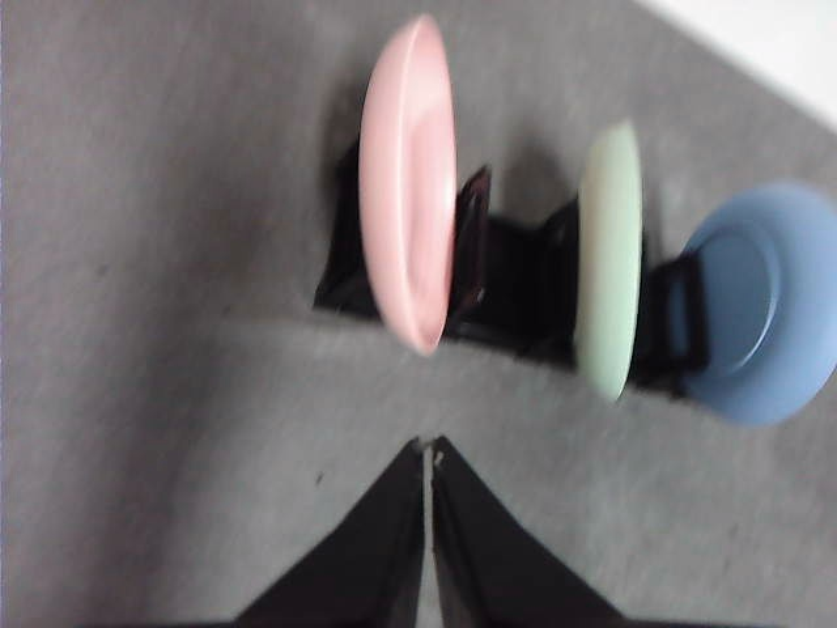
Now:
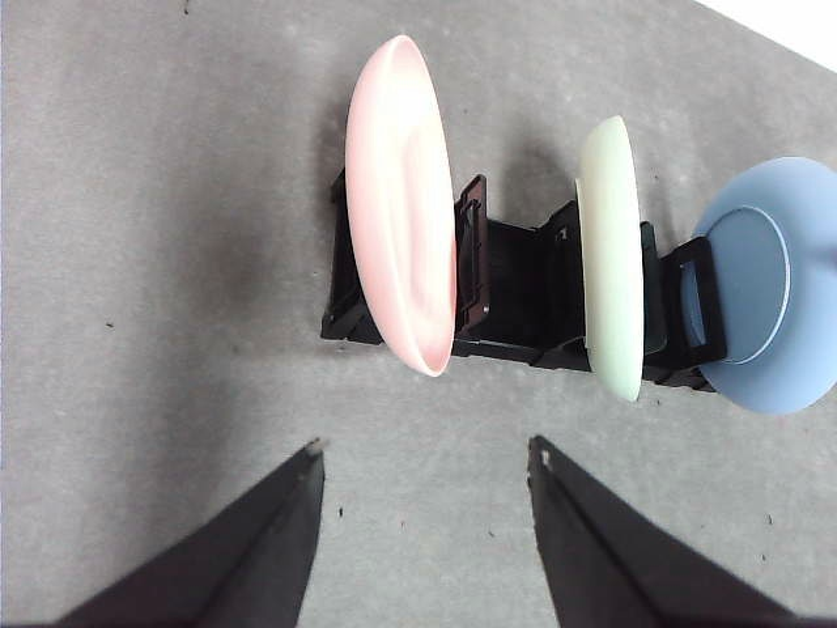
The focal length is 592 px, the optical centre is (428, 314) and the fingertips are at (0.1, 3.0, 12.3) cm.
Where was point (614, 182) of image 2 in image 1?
[618, 183]
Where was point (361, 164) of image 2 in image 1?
[375, 141]
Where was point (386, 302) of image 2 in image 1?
[389, 270]
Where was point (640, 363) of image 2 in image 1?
[627, 364]
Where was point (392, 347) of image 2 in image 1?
[388, 320]
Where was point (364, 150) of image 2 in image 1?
[380, 128]
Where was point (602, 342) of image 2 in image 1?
[591, 341]
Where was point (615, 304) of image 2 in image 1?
[608, 300]
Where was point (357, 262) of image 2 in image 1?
[363, 231]
